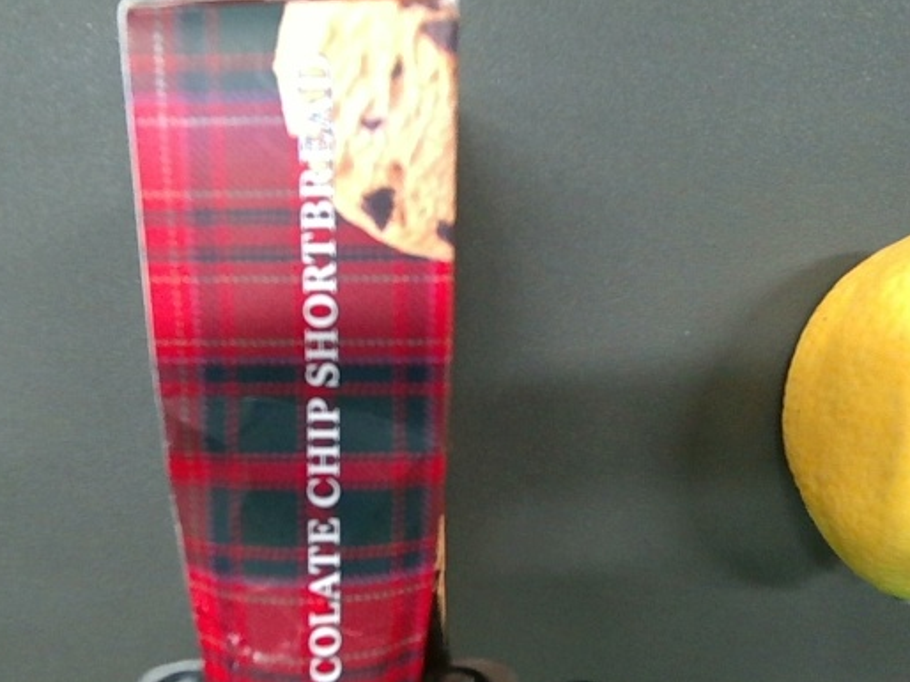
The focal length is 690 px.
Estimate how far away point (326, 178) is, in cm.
8.1
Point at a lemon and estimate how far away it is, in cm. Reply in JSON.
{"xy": [861, 420], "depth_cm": 14.2}
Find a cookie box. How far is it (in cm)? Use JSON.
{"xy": [294, 107], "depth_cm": 7.9}
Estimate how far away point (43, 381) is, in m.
0.175
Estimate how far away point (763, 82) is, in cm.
15.6
